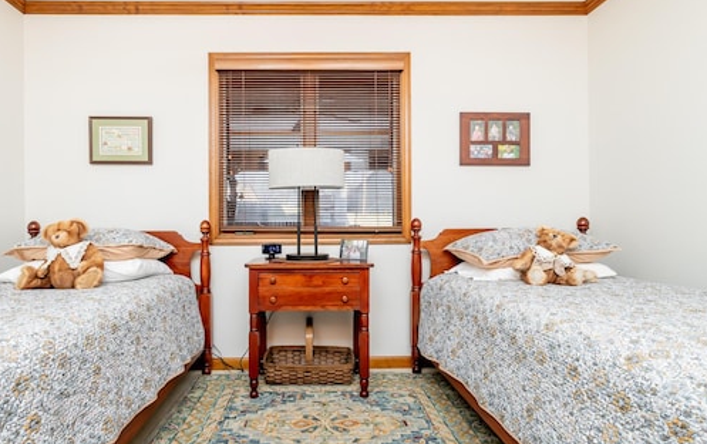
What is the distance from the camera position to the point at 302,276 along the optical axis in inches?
92.3

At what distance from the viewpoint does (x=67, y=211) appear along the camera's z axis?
8.80ft

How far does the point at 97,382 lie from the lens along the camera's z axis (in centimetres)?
131

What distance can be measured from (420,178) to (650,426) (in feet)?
6.82

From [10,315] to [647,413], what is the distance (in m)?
1.75

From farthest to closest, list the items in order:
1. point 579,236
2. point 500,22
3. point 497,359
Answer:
1. point 500,22
2. point 579,236
3. point 497,359

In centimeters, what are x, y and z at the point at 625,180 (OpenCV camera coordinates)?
(156, -24, 273)

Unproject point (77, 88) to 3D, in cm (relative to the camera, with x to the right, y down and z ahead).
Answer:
(-175, -84, 270)

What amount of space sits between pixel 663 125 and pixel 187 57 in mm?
2717

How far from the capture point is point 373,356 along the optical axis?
2859mm

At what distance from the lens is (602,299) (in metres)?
1.75

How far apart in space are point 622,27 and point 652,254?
1.31 meters

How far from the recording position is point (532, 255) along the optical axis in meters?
2.25

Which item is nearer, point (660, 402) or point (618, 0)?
point (660, 402)

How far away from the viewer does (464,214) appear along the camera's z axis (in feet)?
9.63

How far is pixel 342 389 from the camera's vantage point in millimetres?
2435

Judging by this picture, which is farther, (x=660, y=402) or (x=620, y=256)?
(x=620, y=256)

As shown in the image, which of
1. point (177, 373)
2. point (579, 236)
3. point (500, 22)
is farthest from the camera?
point (500, 22)

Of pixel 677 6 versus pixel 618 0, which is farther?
pixel 618 0

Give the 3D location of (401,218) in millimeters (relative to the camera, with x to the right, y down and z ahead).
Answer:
(303, -20, 2919)

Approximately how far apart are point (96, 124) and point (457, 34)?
2364mm

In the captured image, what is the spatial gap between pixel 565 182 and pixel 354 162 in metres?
1.37

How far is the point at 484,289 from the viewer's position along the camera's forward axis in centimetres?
208
